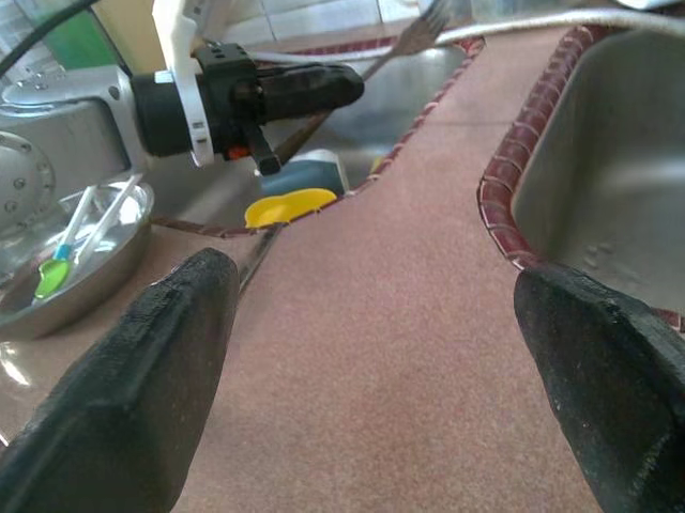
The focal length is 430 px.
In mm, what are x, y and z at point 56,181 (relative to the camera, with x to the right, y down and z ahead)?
(-144, -35, 218)

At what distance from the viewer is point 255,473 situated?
14.2 centimetres

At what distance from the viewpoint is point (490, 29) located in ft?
1.241

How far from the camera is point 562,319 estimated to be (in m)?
0.079

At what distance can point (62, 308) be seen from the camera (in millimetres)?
228

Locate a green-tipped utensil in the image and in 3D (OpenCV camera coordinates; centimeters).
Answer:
[50,280], at (-16.8, 1.7, 24.9)

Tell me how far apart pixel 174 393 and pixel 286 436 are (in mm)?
93

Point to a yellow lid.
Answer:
(287, 206)

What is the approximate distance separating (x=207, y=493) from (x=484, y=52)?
14.22 inches

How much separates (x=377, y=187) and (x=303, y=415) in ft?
0.458

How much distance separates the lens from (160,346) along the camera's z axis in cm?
6.4

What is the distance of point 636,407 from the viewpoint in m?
0.062

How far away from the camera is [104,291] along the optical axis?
0.782ft

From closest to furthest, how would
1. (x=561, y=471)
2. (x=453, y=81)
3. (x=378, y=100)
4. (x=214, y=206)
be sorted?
(x=561, y=471) < (x=453, y=81) < (x=378, y=100) < (x=214, y=206)

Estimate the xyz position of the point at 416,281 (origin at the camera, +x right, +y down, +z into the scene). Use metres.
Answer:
(0.032, 0.013, 0.184)

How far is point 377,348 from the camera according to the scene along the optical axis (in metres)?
0.164

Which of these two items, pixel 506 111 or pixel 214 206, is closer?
pixel 506 111

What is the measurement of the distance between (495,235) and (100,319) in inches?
8.23
